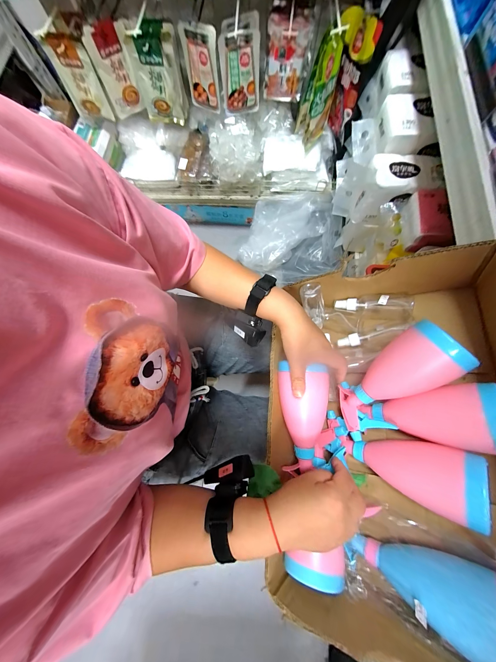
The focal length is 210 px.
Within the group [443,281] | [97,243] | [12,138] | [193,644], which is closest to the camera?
[12,138]

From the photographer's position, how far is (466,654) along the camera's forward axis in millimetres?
212

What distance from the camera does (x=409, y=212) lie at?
1.851 feet

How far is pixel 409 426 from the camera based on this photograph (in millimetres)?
315

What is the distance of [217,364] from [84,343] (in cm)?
33.1

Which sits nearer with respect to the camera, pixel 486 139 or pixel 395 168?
pixel 486 139

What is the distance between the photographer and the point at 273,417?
36.0cm

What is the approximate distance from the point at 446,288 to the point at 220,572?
1.15 meters

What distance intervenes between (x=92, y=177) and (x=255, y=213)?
0.83m

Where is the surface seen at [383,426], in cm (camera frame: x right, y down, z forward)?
(21.2, 15.0, 33.5)

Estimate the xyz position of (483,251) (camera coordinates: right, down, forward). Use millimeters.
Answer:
(298, -100, 271)

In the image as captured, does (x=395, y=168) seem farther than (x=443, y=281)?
Yes

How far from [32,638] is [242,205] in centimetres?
110.9

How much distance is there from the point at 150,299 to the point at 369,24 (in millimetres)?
948

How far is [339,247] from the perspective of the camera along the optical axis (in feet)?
2.70

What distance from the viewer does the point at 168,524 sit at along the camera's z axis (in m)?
0.27

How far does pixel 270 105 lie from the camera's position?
79.3 cm

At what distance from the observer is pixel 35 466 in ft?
0.47

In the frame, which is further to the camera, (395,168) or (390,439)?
(395,168)

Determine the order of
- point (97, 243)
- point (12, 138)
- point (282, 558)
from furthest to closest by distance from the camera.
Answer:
point (282, 558), point (97, 243), point (12, 138)

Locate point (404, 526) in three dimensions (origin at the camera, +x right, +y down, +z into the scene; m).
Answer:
(0.214, 0.268, 0.293)

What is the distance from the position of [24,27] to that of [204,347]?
1.15 m

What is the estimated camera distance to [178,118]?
74.2 centimetres
